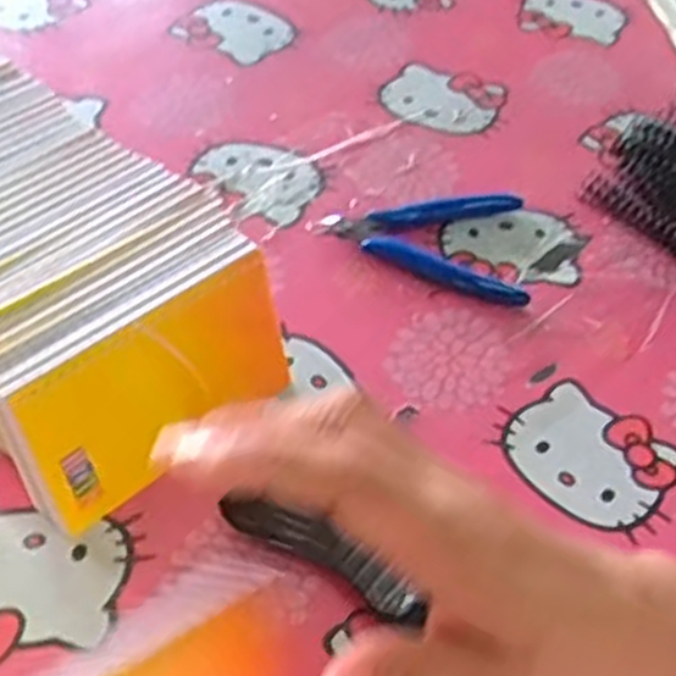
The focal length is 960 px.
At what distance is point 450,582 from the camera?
0.24 m

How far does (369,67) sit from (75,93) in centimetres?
20.2

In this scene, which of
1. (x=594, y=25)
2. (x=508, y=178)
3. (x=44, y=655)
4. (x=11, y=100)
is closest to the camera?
(x=44, y=655)

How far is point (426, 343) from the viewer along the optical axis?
50.9 cm

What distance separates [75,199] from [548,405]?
0.25 m

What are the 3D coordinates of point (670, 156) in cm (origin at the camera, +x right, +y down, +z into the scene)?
(20.9, -11.4, 60.2)

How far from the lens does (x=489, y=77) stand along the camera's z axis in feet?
2.21

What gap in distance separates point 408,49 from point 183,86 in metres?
0.17

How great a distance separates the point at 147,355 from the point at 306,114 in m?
0.27

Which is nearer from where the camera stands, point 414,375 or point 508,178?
point 414,375

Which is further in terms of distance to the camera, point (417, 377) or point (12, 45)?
point (12, 45)

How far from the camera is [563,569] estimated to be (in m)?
0.26

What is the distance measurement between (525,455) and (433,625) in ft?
0.77

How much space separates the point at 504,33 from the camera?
28.08 inches

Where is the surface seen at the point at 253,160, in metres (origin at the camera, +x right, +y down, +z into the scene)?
(-0.052, -0.110, 0.595)

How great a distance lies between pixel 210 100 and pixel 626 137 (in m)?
0.27

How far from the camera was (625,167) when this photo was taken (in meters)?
0.60

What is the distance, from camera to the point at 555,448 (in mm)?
471

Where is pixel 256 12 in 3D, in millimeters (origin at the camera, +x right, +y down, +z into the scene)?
(-59, -238, 703)

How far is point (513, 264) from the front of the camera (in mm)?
552

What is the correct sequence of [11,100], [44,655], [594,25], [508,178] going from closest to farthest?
1. [44,655]
2. [11,100]
3. [508,178]
4. [594,25]

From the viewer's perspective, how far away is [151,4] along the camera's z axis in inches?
27.97

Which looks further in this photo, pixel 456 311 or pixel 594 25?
pixel 594 25
